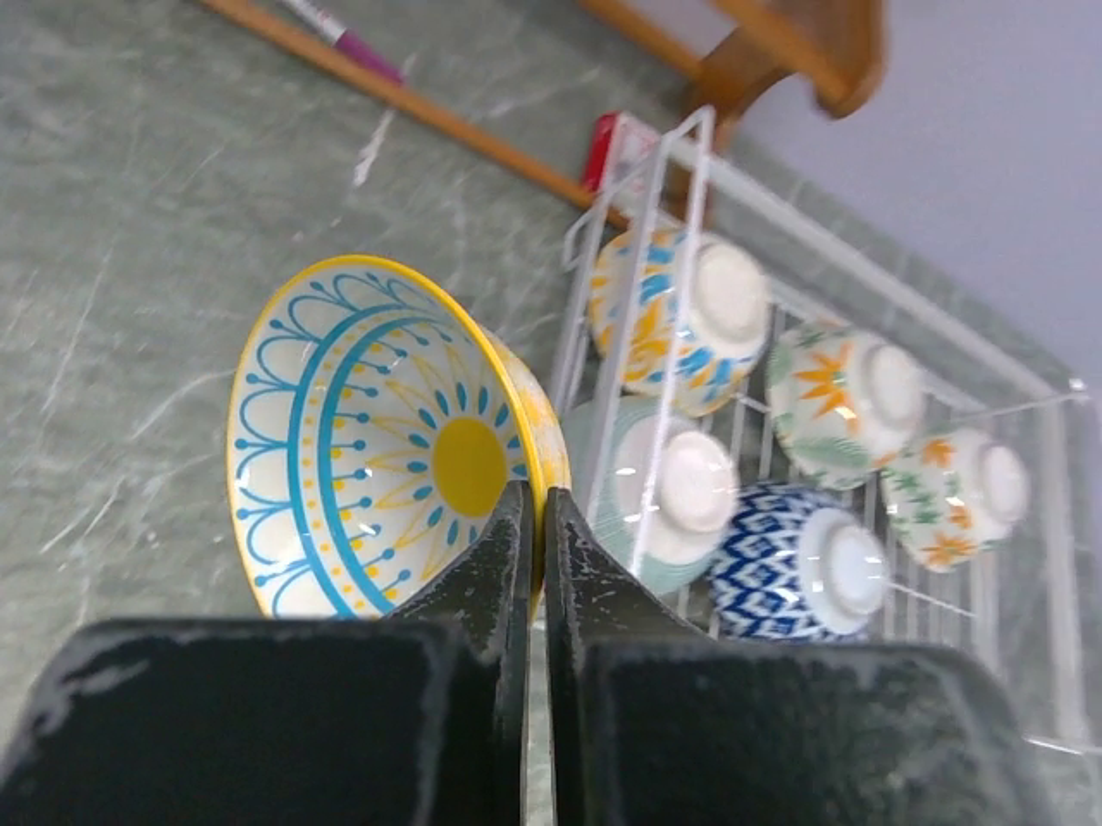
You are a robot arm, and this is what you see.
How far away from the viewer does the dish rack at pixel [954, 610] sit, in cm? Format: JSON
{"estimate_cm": 56}
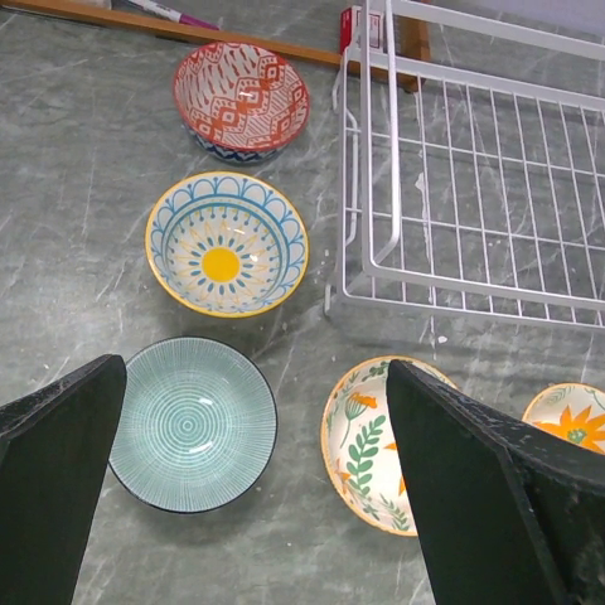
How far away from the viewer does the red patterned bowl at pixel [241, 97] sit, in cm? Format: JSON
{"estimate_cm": 47}
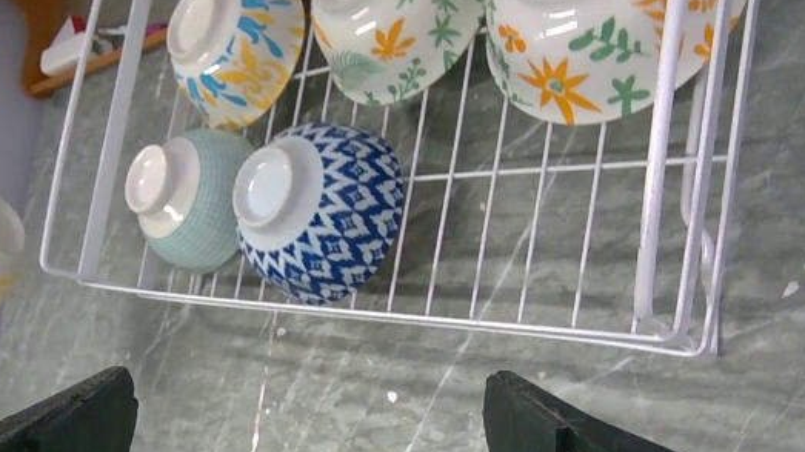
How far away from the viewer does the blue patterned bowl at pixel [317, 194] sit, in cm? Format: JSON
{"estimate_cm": 33}
